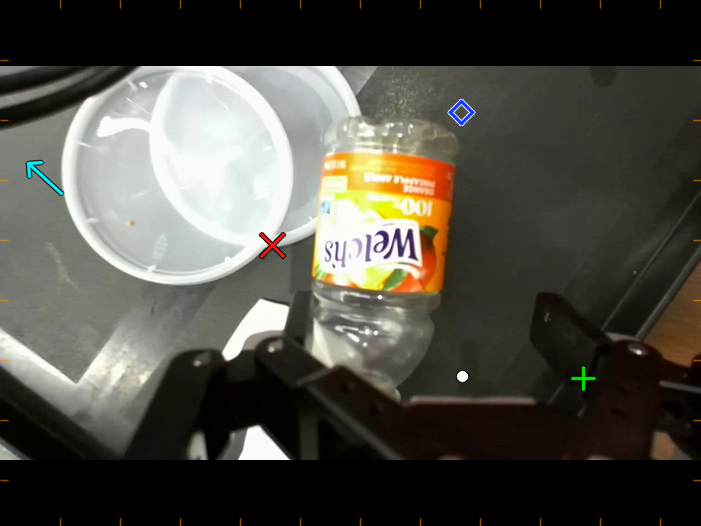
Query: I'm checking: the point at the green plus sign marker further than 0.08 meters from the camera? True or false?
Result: True
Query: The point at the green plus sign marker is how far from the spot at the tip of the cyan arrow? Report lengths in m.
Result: ~0.299 meters
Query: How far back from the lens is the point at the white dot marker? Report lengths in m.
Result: The camera is 0.233 meters from the point at the white dot marker.
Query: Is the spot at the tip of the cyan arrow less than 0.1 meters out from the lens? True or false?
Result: False
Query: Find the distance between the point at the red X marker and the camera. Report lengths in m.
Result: Roughly 0.226 meters from the viewpoint.
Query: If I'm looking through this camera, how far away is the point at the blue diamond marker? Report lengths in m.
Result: The depth is 0.232 meters.
